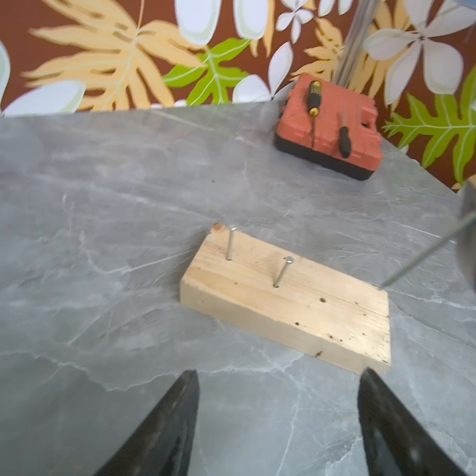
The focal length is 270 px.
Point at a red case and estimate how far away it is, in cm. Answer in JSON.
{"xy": [359, 166], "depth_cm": 47.5}
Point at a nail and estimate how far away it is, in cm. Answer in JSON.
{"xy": [288, 263], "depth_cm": 23.4}
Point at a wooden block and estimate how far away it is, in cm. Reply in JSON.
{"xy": [325, 314], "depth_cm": 25.4}
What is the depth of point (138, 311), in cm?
25.2
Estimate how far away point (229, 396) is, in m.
0.227
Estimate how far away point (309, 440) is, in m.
0.221
